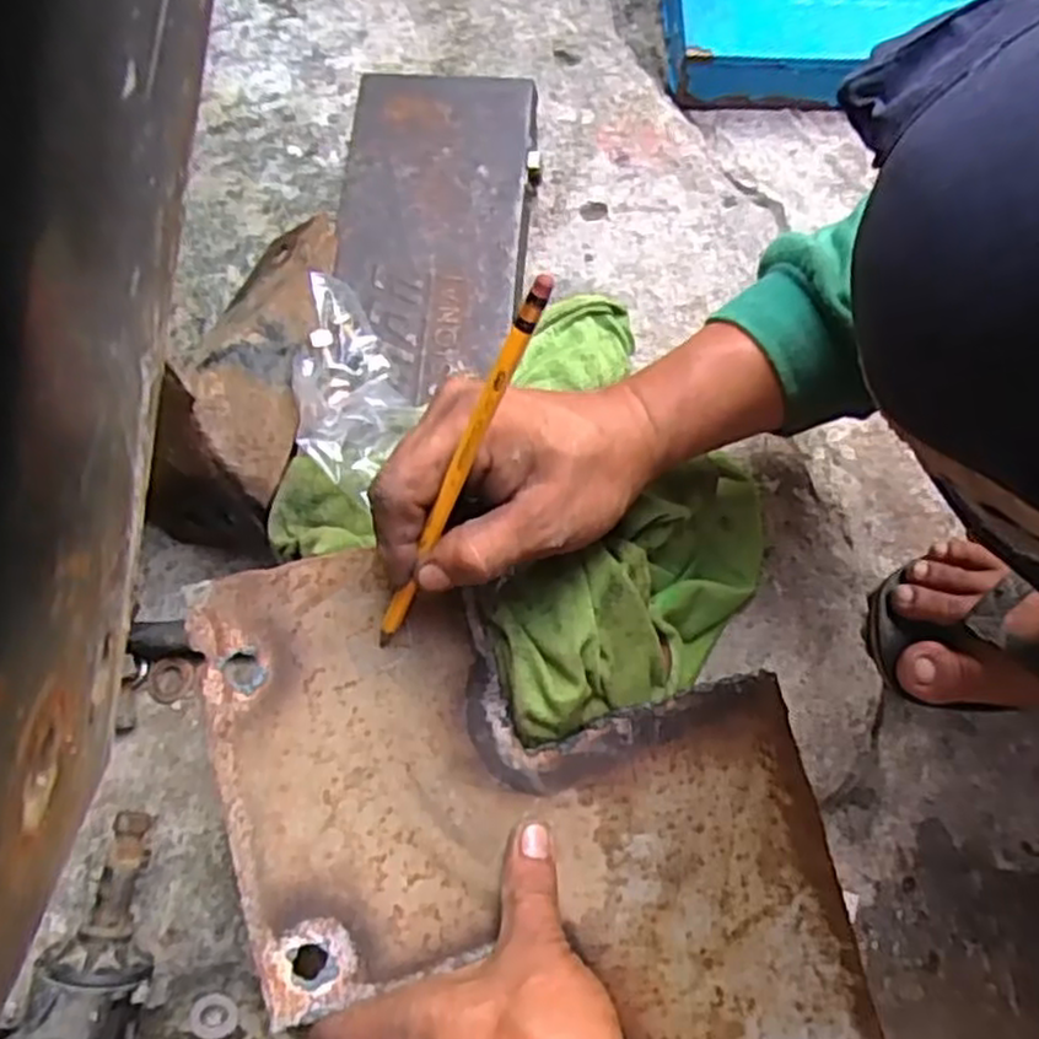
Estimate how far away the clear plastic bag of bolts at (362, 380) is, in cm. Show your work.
Opposite edges: (314, 273), (366, 509)
Physical size across the view ≈ 12.0 cm
Apparent size = √((366 - 314)² + (509 - 273)²) = 242 px
Focal length ≈ 870 px
Distance = focal length × physical size / apparent size = 870 × 12.0 / 242 = 43.1 cm
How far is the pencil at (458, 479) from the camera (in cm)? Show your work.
Opposite edges: (548, 274), (380, 642)
Physical size across the view ≈ 15.6 cm
Apparent size = √((548 - 380)² + (642 - 274)²) = 405 px
Distance = focal length × physical size / apparent size = 870 × 15.6 / 405 = 33.5 cm
